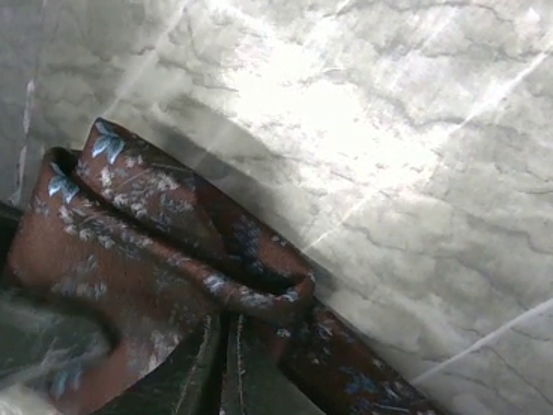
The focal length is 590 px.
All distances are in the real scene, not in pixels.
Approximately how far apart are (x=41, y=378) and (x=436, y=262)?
107mm

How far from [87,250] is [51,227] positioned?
1.1cm

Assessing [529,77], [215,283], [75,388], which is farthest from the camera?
[75,388]

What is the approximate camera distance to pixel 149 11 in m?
0.150

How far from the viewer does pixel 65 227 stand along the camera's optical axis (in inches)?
5.57

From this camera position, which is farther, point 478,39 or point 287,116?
point 287,116

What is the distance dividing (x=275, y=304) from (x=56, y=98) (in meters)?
0.095

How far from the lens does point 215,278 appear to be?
133 millimetres

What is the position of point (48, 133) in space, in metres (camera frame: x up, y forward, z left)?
(0.023, 0.181, 0.070)

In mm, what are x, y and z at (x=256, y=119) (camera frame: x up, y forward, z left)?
(21, 142, 5)

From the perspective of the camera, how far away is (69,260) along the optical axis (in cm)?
14.4

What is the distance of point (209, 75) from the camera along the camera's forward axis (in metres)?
0.146

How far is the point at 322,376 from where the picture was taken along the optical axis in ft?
0.456

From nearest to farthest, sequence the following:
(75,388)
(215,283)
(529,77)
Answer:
(529,77), (215,283), (75,388)

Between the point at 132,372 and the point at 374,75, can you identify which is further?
the point at 132,372

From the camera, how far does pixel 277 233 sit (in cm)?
14.4

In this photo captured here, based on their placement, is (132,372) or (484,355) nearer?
(484,355)

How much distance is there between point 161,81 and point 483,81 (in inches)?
3.11

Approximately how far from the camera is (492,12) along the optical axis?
0.111m

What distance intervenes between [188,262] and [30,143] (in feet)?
0.280

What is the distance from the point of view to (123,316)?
144 millimetres

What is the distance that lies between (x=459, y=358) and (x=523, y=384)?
0.014 metres

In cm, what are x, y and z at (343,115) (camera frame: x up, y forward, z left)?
(2.0, 13.1, -1.4)
